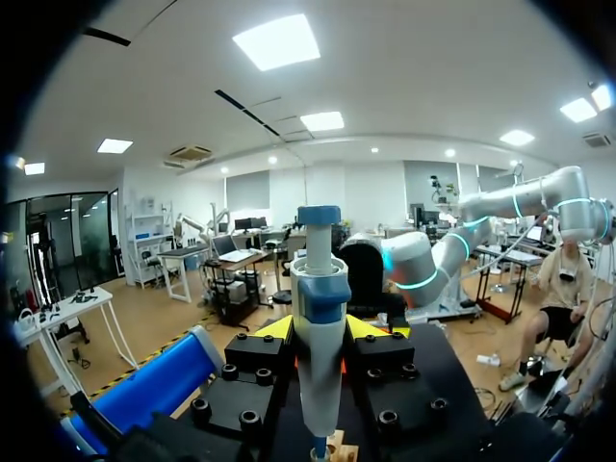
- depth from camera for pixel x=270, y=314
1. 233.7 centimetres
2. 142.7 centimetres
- 1.
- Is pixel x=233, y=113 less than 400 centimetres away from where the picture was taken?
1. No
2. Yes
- 2.
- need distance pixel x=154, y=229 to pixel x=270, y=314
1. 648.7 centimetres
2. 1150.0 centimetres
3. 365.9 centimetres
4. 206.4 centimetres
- 3.
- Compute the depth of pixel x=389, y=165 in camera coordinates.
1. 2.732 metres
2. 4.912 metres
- 2.
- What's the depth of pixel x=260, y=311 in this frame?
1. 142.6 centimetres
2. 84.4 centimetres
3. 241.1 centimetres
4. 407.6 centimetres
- 3.
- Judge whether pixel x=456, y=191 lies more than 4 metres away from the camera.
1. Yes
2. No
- 2.
